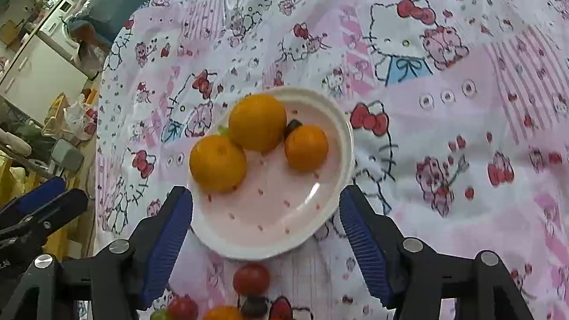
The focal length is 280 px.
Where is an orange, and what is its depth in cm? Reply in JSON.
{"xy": [217, 162], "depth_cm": 28.7}
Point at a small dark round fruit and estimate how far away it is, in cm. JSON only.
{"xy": [252, 279], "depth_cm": 22.2}
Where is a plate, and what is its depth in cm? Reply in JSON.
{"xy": [277, 207], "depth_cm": 27.5}
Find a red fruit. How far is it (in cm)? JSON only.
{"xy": [181, 308], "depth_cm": 23.7}
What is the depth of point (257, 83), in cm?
36.0
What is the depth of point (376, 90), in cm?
27.3
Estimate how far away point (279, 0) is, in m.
0.45
